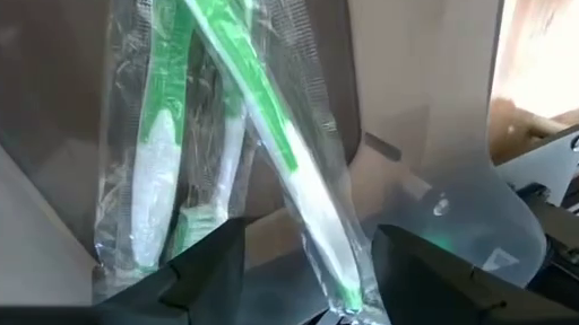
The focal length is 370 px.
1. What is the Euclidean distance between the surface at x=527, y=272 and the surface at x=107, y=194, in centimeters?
19.3 centimeters
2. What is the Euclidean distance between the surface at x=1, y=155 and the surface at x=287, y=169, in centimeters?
8.5 centimeters
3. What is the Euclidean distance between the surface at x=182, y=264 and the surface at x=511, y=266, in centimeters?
17.9 centimeters
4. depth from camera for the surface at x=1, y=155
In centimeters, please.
10.5 centimeters
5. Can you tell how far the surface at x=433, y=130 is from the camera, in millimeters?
190 millimeters
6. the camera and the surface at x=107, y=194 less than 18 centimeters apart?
yep
